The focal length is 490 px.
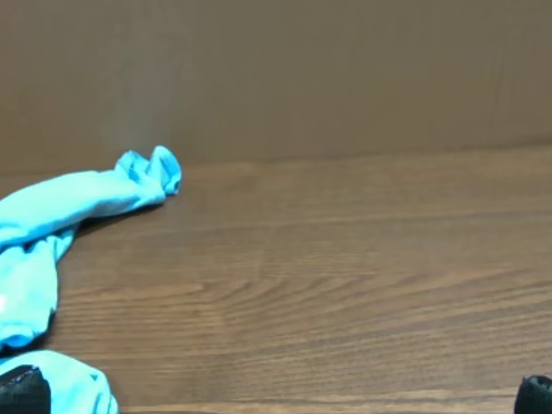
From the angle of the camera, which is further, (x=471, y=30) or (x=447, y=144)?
(x=447, y=144)

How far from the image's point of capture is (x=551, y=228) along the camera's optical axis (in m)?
0.433

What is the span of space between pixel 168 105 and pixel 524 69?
0.417 m

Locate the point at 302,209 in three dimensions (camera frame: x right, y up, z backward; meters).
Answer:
(0.027, -0.003, -0.504)

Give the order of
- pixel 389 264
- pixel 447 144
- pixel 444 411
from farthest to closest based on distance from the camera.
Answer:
pixel 447 144 → pixel 389 264 → pixel 444 411

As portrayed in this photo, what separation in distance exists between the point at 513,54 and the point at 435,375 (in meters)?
0.411

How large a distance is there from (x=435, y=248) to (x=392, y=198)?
0.325 ft

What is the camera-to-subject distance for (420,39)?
541mm

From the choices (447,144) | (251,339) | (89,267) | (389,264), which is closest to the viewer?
(251,339)

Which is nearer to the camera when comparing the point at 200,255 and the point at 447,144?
the point at 200,255

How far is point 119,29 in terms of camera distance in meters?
0.539

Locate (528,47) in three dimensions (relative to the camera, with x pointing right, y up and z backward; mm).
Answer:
(285, 180, -546)

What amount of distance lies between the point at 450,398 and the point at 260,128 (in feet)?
1.312

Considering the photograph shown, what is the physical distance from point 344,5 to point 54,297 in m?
0.403

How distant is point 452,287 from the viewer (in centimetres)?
37.5

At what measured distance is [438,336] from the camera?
329 mm

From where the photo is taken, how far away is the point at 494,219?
1.496 ft

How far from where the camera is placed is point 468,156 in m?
0.585

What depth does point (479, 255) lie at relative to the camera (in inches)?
16.04

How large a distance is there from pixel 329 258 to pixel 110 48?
346mm

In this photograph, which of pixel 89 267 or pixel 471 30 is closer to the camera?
pixel 89 267

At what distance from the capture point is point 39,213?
1.483ft

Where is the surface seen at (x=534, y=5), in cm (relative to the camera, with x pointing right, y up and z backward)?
(27.8, 21.7, -52.1)
